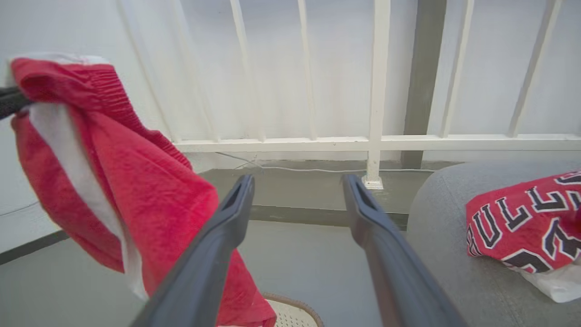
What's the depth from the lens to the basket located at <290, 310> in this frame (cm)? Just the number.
42.7
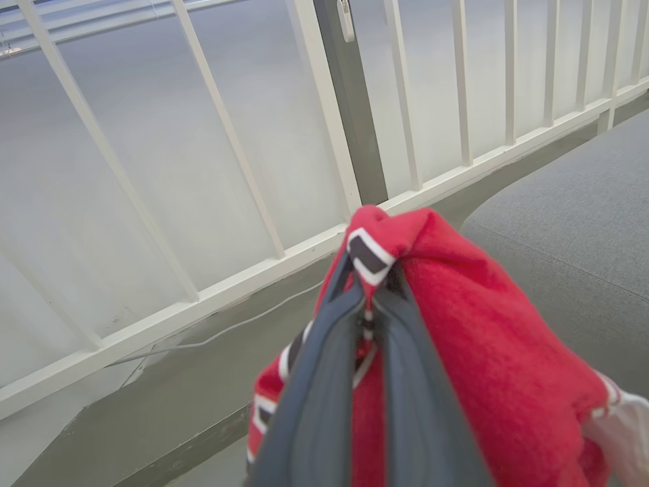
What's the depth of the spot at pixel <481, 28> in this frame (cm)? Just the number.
102.0
